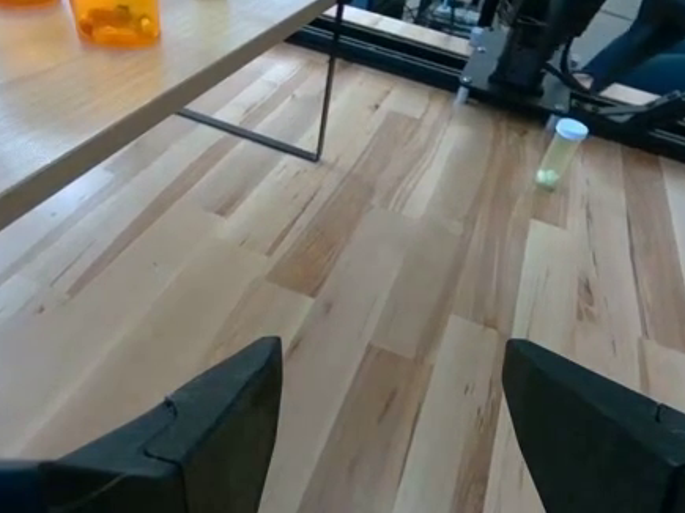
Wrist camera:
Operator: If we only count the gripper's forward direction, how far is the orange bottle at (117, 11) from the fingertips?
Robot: In the gripper's forward direction, the gap from the tips to the orange bottle at (117, 11) measures 0.168 metres.
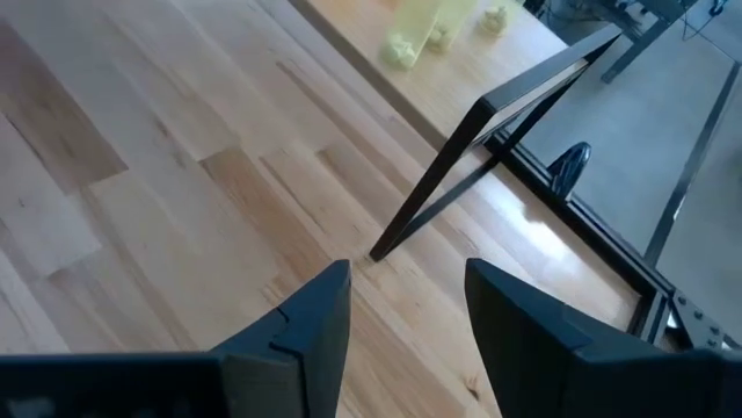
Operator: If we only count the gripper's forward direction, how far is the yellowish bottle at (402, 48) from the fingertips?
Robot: In the gripper's forward direction, the gap from the tips to the yellowish bottle at (402, 48) measures 0.141 metres.
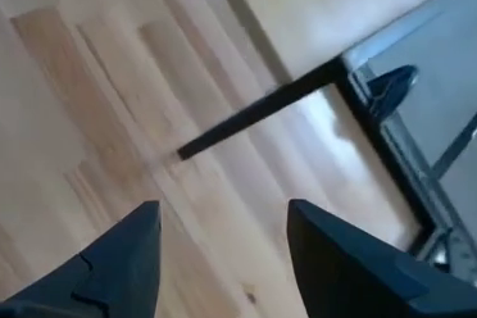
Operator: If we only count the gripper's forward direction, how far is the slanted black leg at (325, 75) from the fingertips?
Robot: In the gripper's forward direction, the gap from the tips to the slanted black leg at (325, 75) measures 0.099 metres.
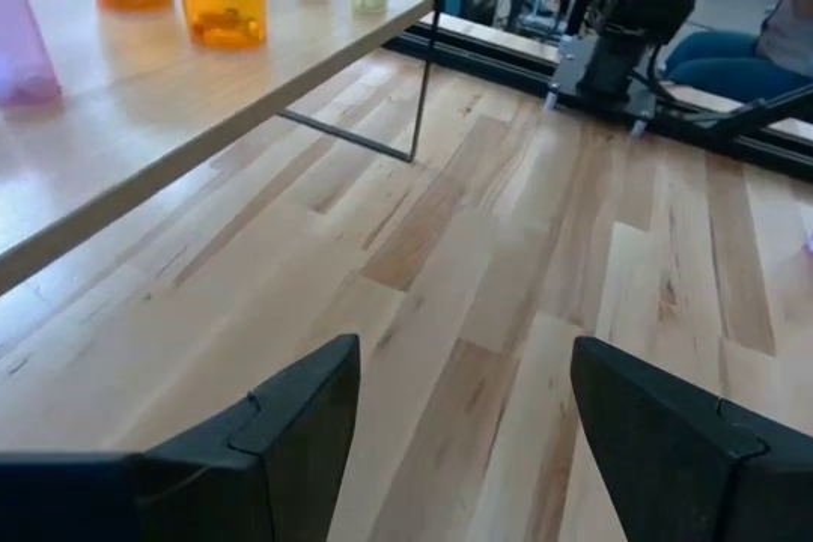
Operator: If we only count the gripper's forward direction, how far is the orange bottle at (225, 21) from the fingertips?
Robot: In the gripper's forward direction, the gap from the tips to the orange bottle at (225, 21) measures 0.171 metres.
